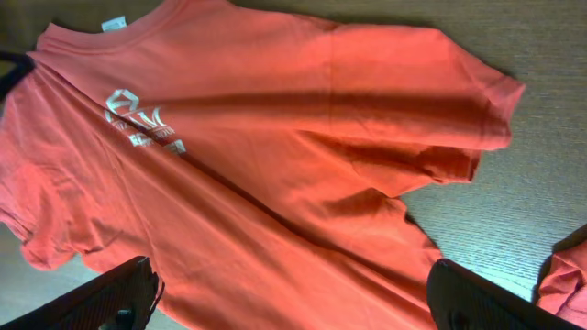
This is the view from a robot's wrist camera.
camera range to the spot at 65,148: 39.0 cm
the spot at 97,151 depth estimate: 37.7 cm
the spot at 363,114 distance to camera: 28.0 cm
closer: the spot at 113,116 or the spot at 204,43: The spot at 204,43
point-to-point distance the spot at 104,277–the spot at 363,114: 24.7 cm
